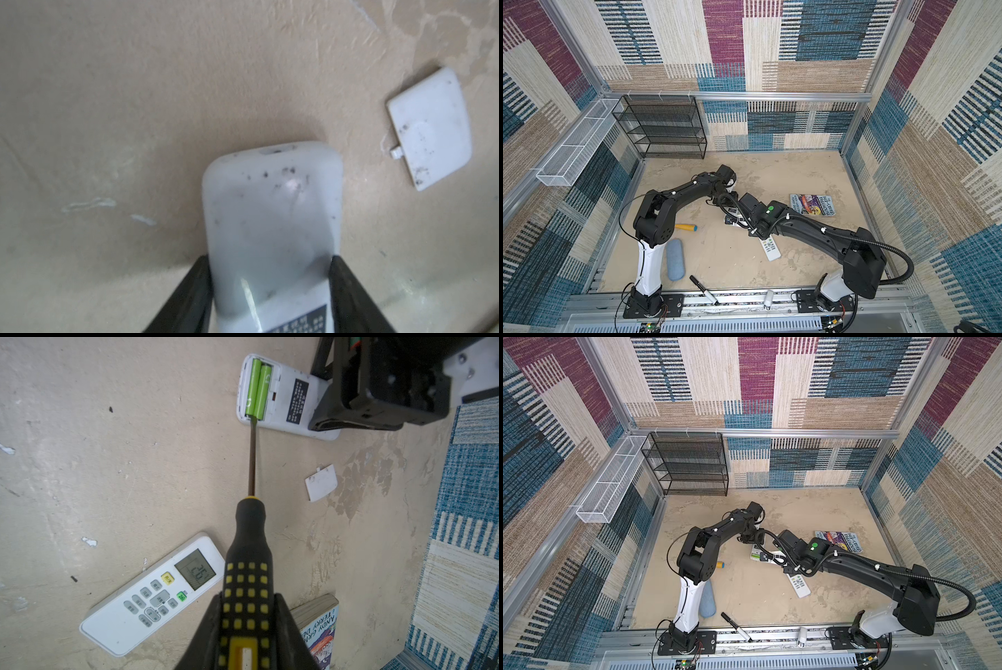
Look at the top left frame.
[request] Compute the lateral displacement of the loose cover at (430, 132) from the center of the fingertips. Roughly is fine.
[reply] Around 0.08 m right.
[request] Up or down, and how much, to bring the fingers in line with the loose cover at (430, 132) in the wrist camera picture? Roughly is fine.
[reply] Just 0.04 m up.
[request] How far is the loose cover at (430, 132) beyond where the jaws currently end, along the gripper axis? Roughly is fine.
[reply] 0.03 m or so.
